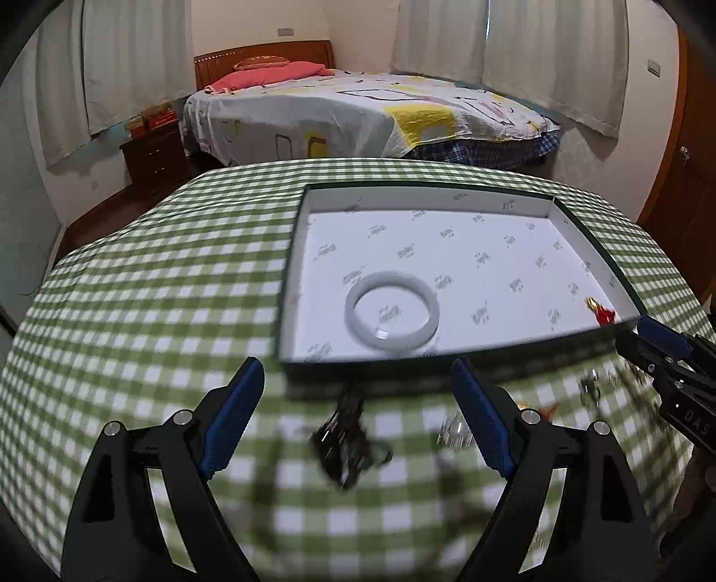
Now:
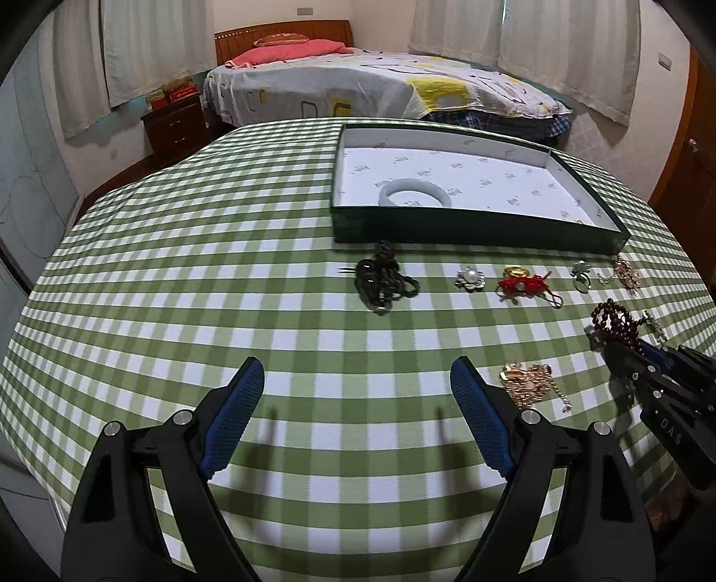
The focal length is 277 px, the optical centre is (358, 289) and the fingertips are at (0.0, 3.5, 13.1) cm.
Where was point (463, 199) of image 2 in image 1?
[454, 297]
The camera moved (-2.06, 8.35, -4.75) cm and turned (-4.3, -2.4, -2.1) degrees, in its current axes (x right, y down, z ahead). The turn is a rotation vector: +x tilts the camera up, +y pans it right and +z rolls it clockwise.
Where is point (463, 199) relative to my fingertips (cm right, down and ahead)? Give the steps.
Same point in image 1: (454, 297)
Lens distortion: too large to triangulate
Estimated depth ≈ 26.1 cm
Right of the camera ≈ 10.8 cm
Down from the camera ≈ -9.2 cm
Offset = (right, down, depth) - fingertips = (10.8, -9.2, 26.1) - (0.0, 3.5, 13.1) = (10.8, -12.7, 13.0) cm
Would the fingertips close on that exact spot? no
